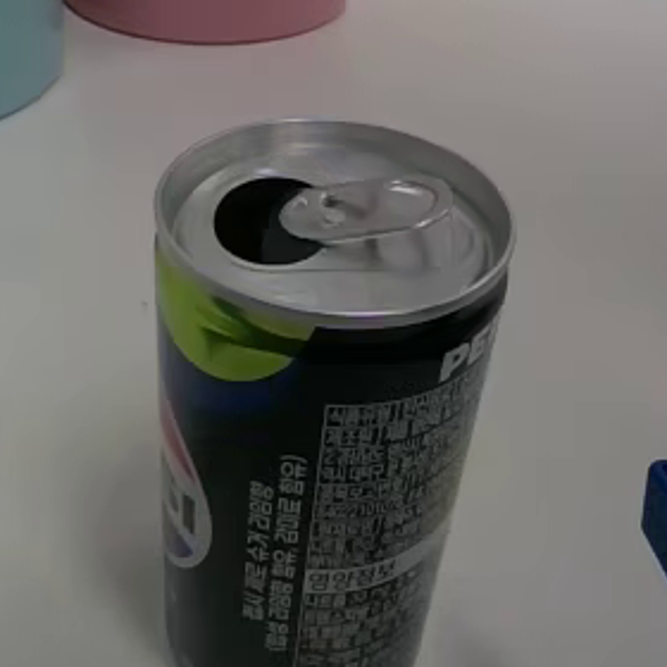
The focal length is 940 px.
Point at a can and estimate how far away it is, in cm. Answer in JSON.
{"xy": [325, 341], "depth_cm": 11.8}
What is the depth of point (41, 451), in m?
0.23
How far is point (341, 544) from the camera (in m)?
0.14
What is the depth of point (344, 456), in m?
0.13
